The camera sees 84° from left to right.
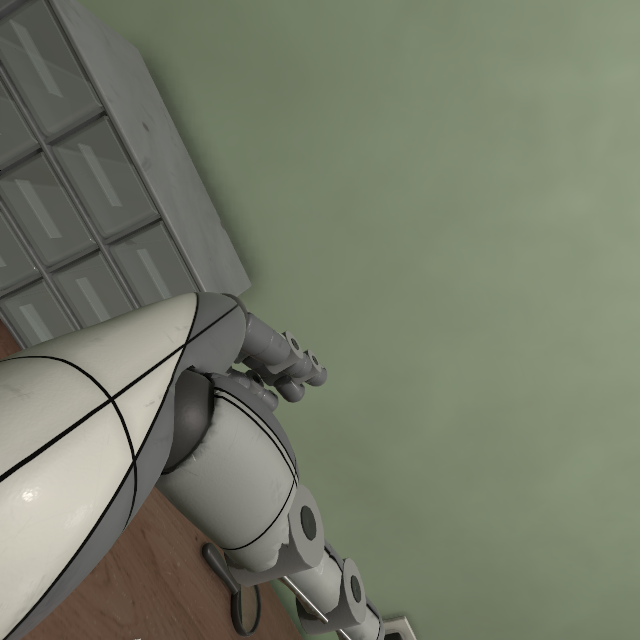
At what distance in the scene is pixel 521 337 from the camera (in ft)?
1.749

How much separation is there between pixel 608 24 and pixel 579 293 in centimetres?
32.7

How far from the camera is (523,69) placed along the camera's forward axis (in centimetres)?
43.7

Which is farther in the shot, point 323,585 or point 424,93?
point 424,93

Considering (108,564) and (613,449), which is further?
(613,449)

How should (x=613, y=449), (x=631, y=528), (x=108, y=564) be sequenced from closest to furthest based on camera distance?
(x=108, y=564)
(x=613, y=449)
(x=631, y=528)

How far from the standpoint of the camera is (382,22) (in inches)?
17.12

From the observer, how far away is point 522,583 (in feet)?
2.186

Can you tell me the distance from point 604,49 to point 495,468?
0.607 m

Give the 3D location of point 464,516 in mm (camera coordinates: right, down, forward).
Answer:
(260, 353, 633)

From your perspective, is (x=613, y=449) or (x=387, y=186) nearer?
(x=387, y=186)

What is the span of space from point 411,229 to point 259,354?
0.401m

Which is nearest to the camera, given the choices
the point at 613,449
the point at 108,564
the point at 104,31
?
the point at 104,31

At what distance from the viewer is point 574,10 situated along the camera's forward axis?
41.7cm

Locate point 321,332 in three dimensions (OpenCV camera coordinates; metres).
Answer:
(0.002, 0.020, 0.555)

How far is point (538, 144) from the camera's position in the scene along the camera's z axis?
459mm

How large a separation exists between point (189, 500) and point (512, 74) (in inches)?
22.37

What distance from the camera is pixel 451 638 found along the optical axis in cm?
72.0

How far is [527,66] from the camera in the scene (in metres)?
0.436

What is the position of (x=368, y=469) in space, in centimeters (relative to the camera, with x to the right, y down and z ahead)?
(8.5, 26.3, 62.0)

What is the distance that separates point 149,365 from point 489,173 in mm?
521

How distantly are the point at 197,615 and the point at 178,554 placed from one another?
3.48 inches

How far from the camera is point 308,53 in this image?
1.476 ft
